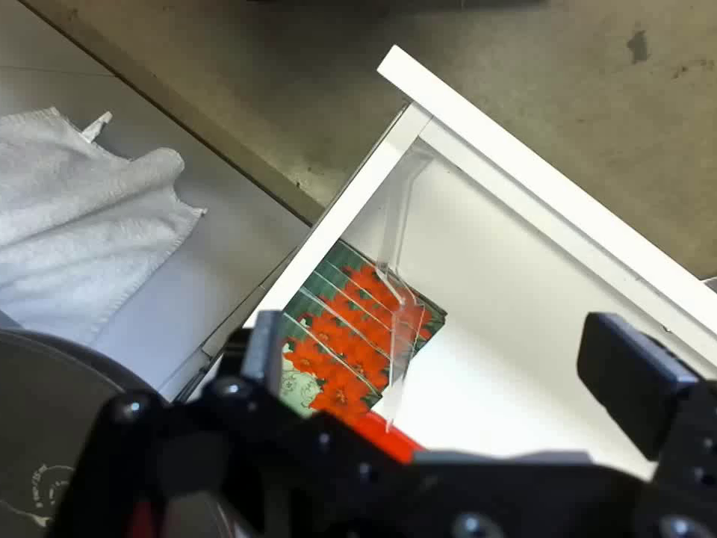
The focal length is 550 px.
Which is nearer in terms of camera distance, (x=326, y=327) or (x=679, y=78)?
(x=326, y=327)

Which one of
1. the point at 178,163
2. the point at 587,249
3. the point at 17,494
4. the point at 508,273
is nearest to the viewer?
the point at 587,249

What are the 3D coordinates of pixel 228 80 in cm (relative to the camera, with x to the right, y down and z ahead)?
(-29.0, -41.8, 120.0)

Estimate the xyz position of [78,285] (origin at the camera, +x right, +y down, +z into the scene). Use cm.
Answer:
(-27.3, 1.6, 51.7)

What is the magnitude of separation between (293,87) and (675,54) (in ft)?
2.378

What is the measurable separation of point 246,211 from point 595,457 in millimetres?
698

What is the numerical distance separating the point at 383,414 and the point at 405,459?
0.052m

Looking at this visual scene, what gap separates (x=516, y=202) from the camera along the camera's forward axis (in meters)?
0.366

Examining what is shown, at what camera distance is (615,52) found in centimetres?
103.8

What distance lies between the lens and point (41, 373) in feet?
1.190

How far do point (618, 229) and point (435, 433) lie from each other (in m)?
0.296

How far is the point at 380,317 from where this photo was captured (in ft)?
1.674

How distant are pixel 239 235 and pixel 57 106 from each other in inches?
13.51

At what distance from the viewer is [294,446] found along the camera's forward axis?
0.300ft

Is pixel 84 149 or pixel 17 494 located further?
pixel 84 149

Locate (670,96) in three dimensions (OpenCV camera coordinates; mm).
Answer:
(570, -316, 1045)

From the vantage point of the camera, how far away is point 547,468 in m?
0.099

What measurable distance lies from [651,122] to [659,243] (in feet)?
0.791

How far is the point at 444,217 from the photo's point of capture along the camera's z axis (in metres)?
0.488

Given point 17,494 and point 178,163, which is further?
point 178,163

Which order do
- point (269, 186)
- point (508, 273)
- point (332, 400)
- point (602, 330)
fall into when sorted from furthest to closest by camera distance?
point (269, 186)
point (332, 400)
point (508, 273)
point (602, 330)

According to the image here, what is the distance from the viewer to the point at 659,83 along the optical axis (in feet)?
3.417

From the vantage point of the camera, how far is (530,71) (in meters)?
1.077
